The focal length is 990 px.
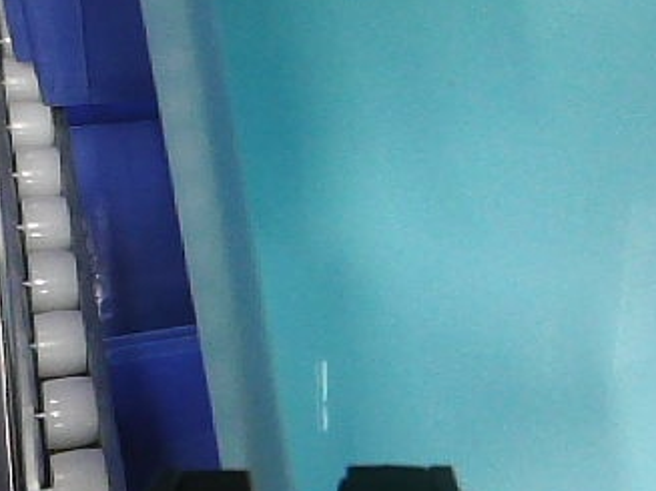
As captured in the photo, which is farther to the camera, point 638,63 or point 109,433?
point 109,433

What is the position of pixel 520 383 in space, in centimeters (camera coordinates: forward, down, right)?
(21.7, 3.0, 4.2)

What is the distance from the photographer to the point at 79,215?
504 mm

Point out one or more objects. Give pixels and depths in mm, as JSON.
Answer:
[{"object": "bin", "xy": [570, 315], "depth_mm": 219}]

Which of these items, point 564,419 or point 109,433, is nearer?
point 564,419

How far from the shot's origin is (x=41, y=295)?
1.548ft

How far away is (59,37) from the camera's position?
0.48 meters

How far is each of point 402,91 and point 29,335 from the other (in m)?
0.29

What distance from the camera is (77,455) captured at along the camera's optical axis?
0.43 meters

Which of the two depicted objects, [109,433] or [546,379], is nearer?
[546,379]

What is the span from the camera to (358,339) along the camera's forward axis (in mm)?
219

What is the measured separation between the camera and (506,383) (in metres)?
0.22

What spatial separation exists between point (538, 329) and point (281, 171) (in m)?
0.07

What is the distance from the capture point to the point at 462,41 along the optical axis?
0.23 meters

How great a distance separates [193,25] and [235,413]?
58mm

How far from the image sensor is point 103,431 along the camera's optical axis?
17.14 inches

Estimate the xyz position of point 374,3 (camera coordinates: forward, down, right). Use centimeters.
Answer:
(22.9, -5.6, 1.1)
